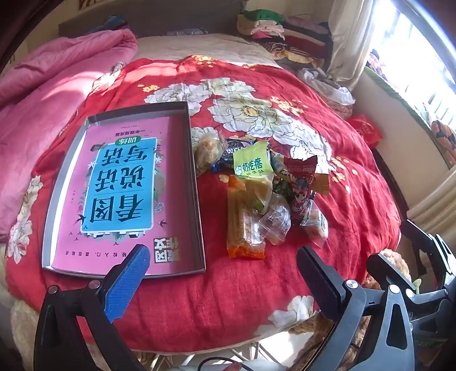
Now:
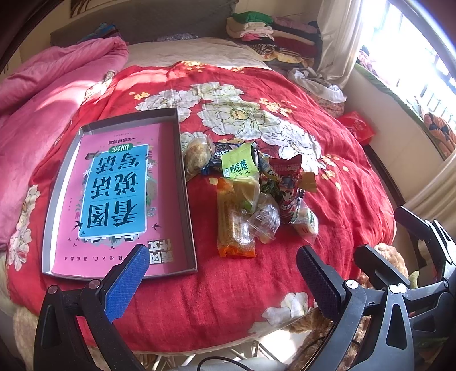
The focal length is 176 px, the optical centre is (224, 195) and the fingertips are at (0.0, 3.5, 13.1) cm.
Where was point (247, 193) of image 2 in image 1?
[259, 192]
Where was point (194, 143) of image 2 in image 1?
[205, 138]
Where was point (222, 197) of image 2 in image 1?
[233, 196]
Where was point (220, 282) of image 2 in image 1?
[228, 283]
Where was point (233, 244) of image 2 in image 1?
[244, 244]
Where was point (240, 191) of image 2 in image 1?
[253, 191]
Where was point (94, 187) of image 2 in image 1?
[99, 179]
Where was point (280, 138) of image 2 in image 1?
[291, 138]
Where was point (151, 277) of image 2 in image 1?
[155, 276]
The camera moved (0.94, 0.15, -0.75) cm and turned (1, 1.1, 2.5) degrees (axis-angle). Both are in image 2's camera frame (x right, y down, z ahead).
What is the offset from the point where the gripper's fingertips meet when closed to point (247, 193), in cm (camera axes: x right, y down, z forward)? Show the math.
In image 1: (259, 192)
Lens distortion: small
Corrected for the turn = (259, 192) rotated by (-1, -1.1, -2.5) degrees = (255, 194)
Parallax in x = 255 − 247 = 8 px, too small to triangulate
Depth ≈ 20.9 cm
Right of the camera = (x − centre x) × depth / focal length = (247 − 224) × 20.9 / 176 = 2.7 cm
Down from the camera = (y − centre y) × depth / focal length = (193 − 195) × 20.9 / 176 = -0.2 cm
From the fingertips = (right, down, depth) − fingertips = (2.7, -0.2, 20.9) − (0.0, 3.5, 13.1) = (2.7, -3.7, 7.8) cm
If I closed now, would that point be between the fingertips? no
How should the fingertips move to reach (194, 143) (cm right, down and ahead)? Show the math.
In image 1: (205, 138)
Lens distortion: small
Corrected for the turn = (205, 138) rotated by (-1, -1.1, -2.5) degrees = (199, 142)
Parallax in x = 199 − 194 = 5 px, too small to triangulate
Depth ≈ 24.4 cm
Right of the camera ≈ -4.4 cm
Down from the camera ≈ -7.5 cm
From the fingertips = (right, down, depth) − fingertips = (-4.4, -7.5, 24.4) − (0.0, 3.5, 13.1) = (-4.4, -11.0, 11.3) cm
If I closed now, would that point be between the fingertips? no
